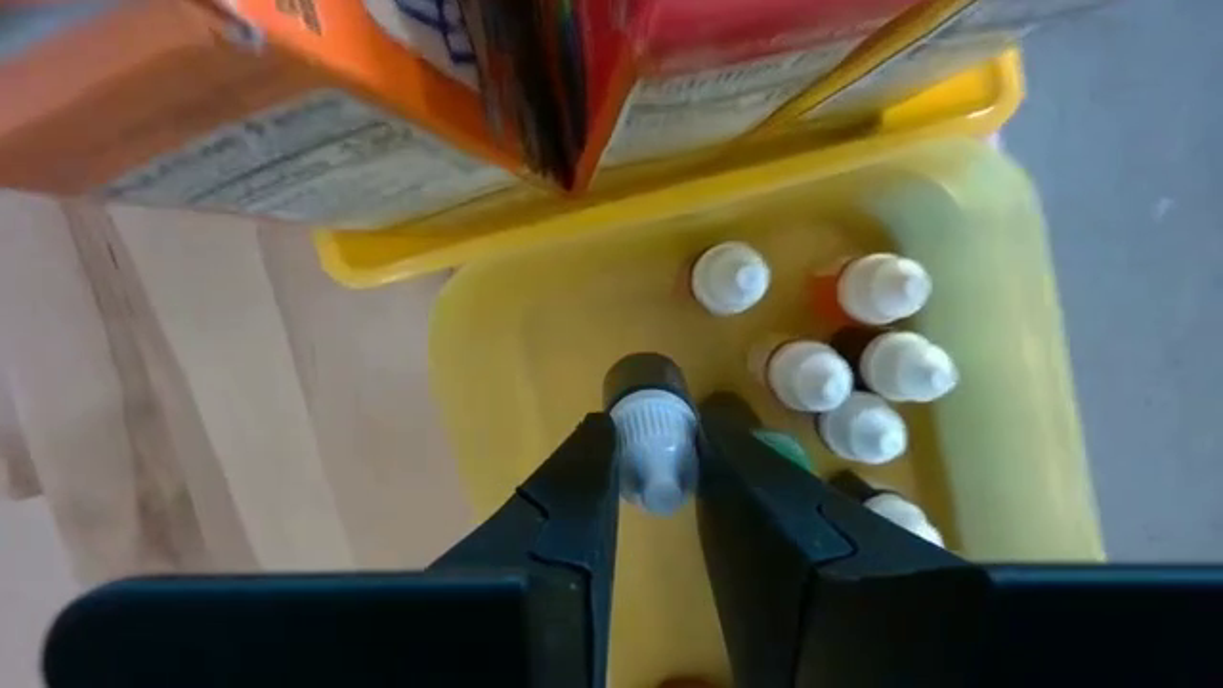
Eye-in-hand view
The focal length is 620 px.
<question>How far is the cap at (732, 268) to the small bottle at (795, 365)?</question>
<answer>The segment joining the cap at (732, 268) and the small bottle at (795, 365) has a length of 1.1 in.</answer>
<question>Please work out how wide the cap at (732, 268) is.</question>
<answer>For the cap at (732, 268), the width is 0.8 in.</answer>
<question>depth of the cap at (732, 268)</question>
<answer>From the viewpoint of this photo, the cap at (732, 268) is 5.8 in away.</answer>
